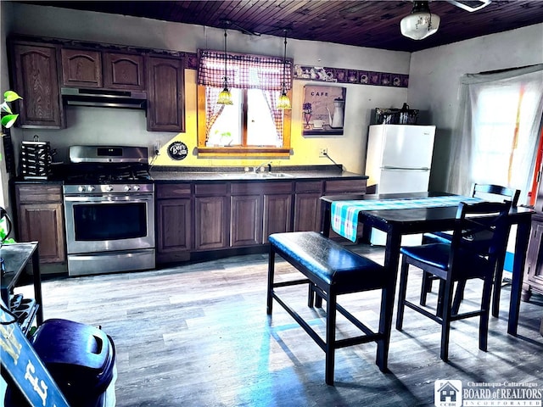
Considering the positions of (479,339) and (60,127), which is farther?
(60,127)

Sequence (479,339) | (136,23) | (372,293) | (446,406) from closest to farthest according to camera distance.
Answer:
(446,406) → (479,339) → (372,293) → (136,23)

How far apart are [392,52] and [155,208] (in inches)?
143

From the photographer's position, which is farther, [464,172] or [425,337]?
[464,172]

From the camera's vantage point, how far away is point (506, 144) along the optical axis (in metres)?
3.93

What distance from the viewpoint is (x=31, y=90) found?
3.35 meters

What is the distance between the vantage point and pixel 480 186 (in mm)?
3029

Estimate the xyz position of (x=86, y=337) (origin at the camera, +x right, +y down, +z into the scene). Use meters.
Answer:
(-0.77, 0.56, 1.59)

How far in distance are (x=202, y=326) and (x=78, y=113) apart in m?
2.55

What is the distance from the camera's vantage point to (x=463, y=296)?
3.24m

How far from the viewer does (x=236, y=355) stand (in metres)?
2.29

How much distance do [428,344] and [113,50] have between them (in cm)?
354

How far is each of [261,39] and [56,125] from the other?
2.36 meters

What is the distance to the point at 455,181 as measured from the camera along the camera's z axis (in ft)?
15.0

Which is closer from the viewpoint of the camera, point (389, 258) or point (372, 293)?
point (389, 258)

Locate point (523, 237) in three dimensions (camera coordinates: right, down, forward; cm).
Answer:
(166, 23, 252)

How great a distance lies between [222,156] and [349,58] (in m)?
2.07

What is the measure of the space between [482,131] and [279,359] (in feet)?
11.3

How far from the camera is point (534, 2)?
309 centimetres

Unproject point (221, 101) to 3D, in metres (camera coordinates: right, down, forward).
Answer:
(-0.50, -1.01, 3.78)

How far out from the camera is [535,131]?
365 cm

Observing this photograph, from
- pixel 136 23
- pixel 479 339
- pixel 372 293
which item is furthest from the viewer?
pixel 136 23

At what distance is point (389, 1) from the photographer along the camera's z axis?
3150 mm
